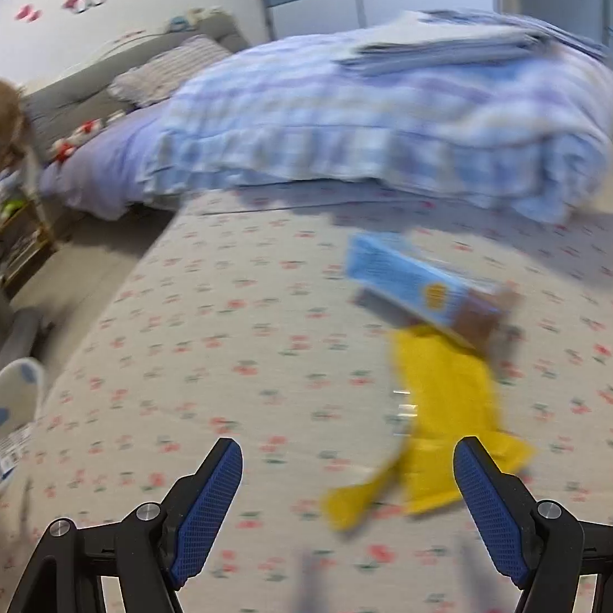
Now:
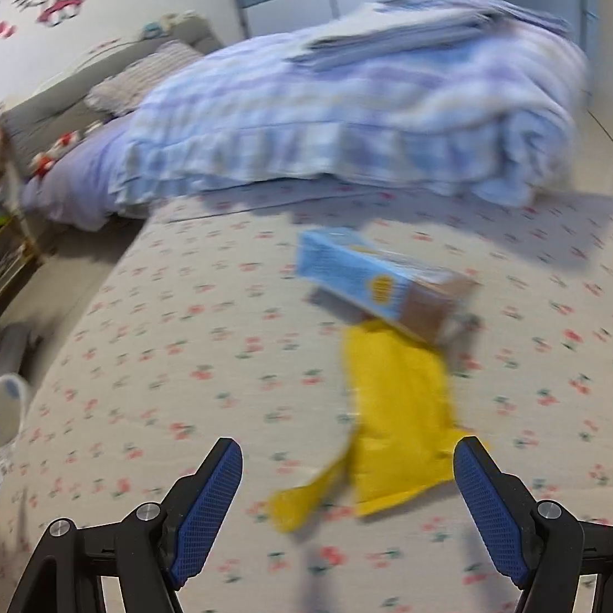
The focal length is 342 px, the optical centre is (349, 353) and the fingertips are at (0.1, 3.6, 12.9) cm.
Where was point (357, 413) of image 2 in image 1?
[408, 414]
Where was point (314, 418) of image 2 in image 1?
[363, 418]
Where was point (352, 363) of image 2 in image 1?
[401, 366]
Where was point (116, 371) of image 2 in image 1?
[148, 361]
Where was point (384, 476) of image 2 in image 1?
[437, 476]
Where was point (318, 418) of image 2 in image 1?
[367, 418]
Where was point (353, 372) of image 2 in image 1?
[402, 375]
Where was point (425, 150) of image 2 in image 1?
[471, 164]
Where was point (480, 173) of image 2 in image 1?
[521, 189]
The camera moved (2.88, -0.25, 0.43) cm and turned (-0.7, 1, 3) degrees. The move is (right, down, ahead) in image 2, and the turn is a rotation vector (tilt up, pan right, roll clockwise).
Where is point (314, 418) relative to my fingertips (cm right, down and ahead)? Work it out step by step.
In image 1: (363, 418)
Lens distortion: small
Without the rotation = (363, 418) rotated by (0.7, -1, -3) degrees = (360, 413)
Disparity in x = 360 − 314 = 46 px
Pixels from centre = 360 − 349 = 11 px
Depth = (focal length × move right − pixels from centre × move ahead) / disparity = (342 × 2.88 − 11 × 0.43) / 46 = (984.96 − 4.73) / 46 = 980.23 / 46 = 21.3 cm
Right of the camera = (x − centre x) × depth / focal length = (314 − 349) × 21.3 / 342 = -2.2 cm
Down from the camera = (y − centre y) × depth / focal length = (418 − 353) × 21.3 / 342 = 4.0 cm
From the fingertips = (right, down, depth) − fingertips = (-2.2, 4.0, 21.3) − (0.1, 3.6, 12.9) = (-2.3, 0.4, 8.4) cm
Between the fingers? no
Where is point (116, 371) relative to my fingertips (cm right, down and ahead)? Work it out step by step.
In image 1: (148, 361)
Lens distortion: too large to triangulate
Estimated depth ≈ 25.0 cm
Right of the camera ≈ -20.5 cm
Down from the camera ≈ 1.5 cm
From the fingertips = (right, down, depth) − fingertips = (-20.5, 1.5, 25.0) − (0.1, 3.6, 12.9) = (-20.6, -2.1, 12.1) cm
Between the fingers? no
